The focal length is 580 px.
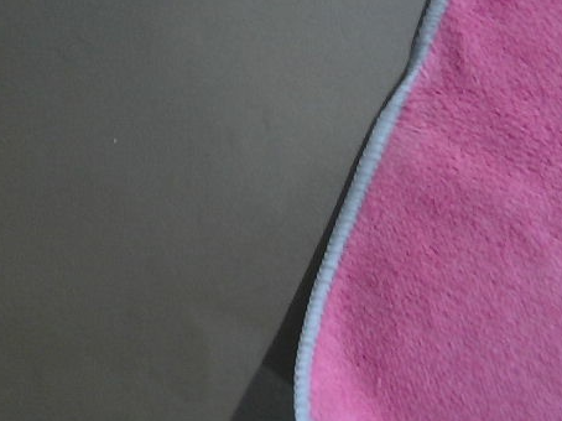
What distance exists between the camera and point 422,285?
0.206 m

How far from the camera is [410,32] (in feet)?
0.691

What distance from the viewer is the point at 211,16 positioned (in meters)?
0.206

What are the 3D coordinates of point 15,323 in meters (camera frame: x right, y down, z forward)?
(-0.088, 0.038, 0.200)

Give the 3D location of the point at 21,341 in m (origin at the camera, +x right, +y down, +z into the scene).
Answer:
(-0.086, 0.043, 0.201)

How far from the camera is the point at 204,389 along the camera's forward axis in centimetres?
20.4

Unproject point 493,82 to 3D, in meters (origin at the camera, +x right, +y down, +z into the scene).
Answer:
(0.080, -0.048, 0.210)

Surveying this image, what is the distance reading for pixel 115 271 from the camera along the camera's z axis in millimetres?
203

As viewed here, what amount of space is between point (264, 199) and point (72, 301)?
0.240 feet

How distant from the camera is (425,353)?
20.6cm

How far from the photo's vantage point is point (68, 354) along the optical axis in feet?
0.661

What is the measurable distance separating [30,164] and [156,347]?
7.6 centimetres

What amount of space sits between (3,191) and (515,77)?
0.614 ft

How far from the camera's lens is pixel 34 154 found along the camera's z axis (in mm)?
202

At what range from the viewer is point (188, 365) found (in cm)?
20.4

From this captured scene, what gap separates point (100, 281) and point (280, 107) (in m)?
0.087

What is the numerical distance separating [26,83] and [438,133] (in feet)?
0.478

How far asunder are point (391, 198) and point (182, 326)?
8.6 centimetres
